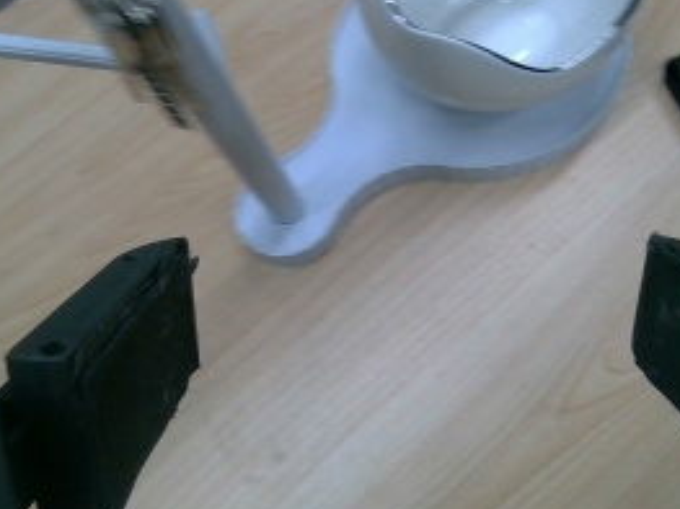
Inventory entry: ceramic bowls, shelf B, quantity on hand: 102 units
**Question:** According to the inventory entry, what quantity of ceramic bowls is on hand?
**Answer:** The quantity of ceramic bowls on hand is 102 units.

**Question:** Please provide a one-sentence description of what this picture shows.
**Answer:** A white bowl with a dark, wavy rim rests on the pale base of a stand with an upright post, while two black gripper fingers appear at the left and right edges.

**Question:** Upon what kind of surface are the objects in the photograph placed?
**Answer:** A light wood-grain surface

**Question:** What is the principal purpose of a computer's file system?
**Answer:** A file system organizes how data is stored, named and retrieved on a storage device.

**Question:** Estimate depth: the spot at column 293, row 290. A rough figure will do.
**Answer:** About 29 cm.

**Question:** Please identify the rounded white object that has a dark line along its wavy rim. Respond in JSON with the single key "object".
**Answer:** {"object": "bowl"}

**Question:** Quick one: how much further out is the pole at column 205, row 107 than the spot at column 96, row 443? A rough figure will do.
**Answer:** About 13 cm.

